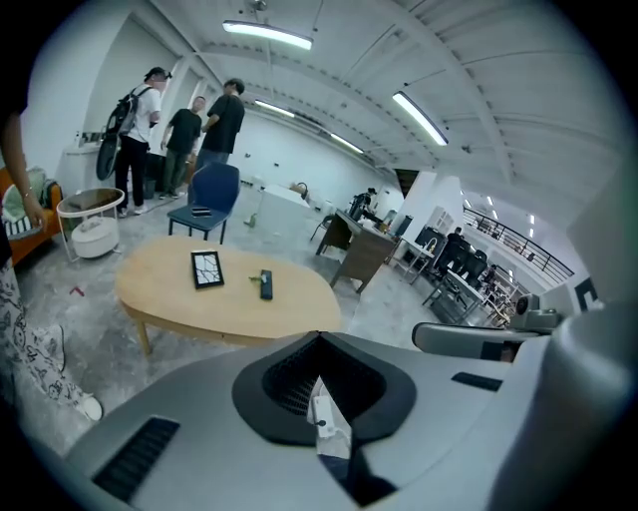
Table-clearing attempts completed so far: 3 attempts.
[request] Compared with the spot at pixel x=374, y=325, is the spot at pixel x=381, y=289 closer to the camera?
[reply] No.
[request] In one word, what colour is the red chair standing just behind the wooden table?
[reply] Blue
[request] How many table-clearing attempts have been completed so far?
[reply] 3 attempts
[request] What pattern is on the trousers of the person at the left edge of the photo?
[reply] The trousers are white with dark, irregular printed line designs.
[request] Checking: how far is the table at x=224, y=298 from my camera right now, in meters? Leave out the unit.
[reply] 0.49
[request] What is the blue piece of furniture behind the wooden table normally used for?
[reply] Sitting on.
[request] Distance of the spot at pixel x=362, y=271 from the lens, in meters? Leave out the unit.
[reply] 1.62
